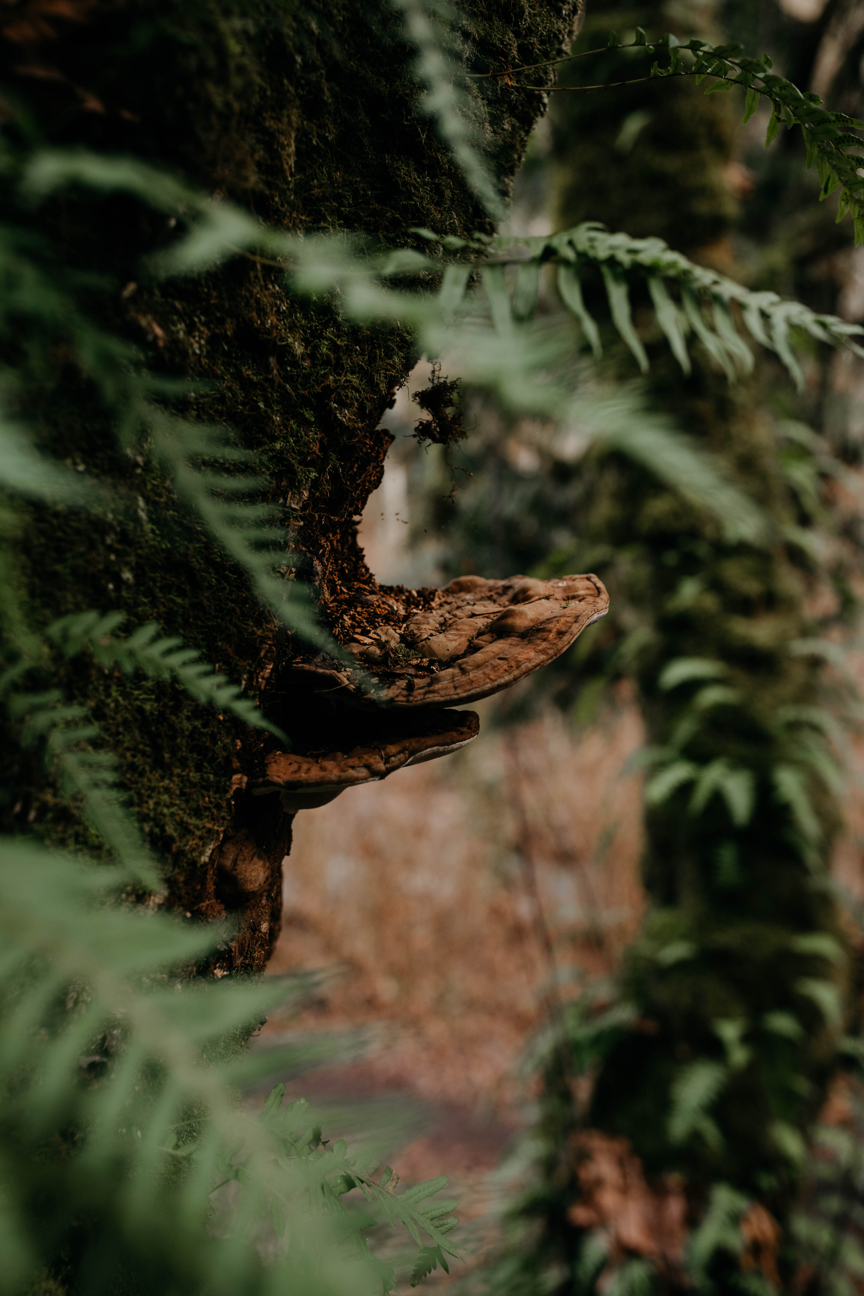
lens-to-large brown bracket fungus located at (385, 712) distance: 393 mm
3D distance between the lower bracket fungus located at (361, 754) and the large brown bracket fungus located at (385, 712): 31 mm
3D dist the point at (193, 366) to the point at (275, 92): 113 mm
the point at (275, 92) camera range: 317 mm
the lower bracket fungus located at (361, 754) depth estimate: 369 mm
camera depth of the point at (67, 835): 298 mm
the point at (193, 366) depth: 318 mm
